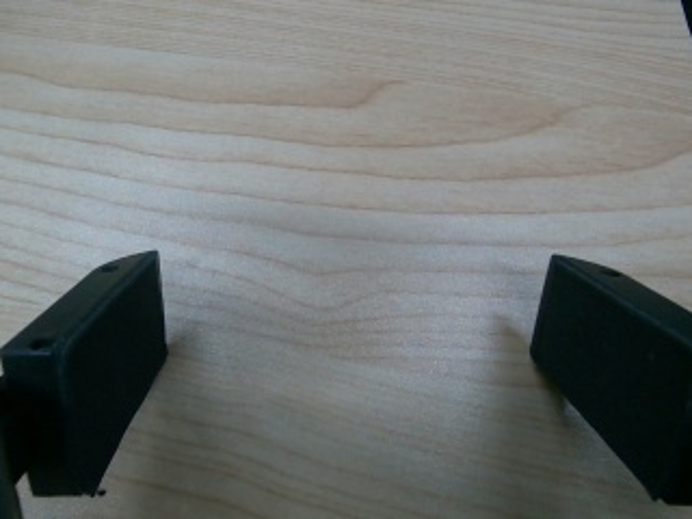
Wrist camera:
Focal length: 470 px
Of the spot at pixel (204,195) and the spot at pixel (161,50), the lower depth value goes to the spot at pixel (204,195).
From the lens, the spot at pixel (485,83) is about 14.4 cm away.
From the viewpoint of this photo, the spot at pixel (243,437) is 9.8 cm away.
